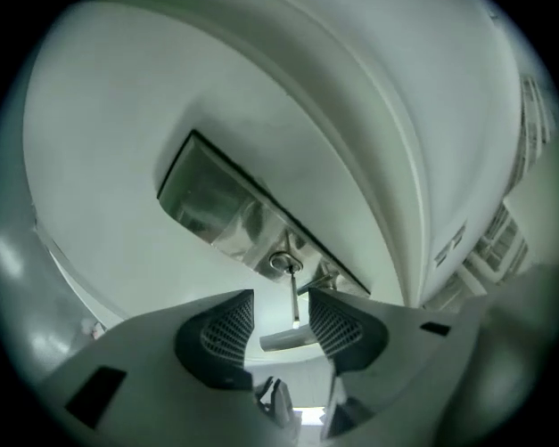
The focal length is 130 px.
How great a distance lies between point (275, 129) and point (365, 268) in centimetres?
19.5

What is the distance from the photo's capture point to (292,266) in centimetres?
13.1

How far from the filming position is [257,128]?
2.96 inches

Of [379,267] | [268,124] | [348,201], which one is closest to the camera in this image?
[268,124]

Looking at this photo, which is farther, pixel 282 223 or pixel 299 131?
pixel 282 223

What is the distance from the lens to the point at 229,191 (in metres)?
0.09

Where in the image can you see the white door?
[111, 127]

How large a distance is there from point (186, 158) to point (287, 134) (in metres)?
0.07

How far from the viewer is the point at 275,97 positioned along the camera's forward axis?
0.07m

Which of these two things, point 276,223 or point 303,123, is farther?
point 276,223

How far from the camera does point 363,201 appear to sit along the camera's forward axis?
0.11 metres

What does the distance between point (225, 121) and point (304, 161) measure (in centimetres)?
6.0

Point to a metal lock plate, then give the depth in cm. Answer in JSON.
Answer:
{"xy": [209, 199], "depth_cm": 9.1}

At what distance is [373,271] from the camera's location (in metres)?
0.17

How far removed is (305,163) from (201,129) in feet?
0.25

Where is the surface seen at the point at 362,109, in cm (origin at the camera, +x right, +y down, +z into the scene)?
(8.1, -11.2, 9.5)

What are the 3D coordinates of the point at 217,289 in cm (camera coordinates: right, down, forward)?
(-9.6, 10.3, 18.7)

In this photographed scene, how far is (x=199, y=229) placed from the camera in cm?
10.2

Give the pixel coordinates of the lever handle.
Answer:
[284, 340]

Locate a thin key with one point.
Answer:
(294, 295)

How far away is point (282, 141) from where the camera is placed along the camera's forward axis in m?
0.08
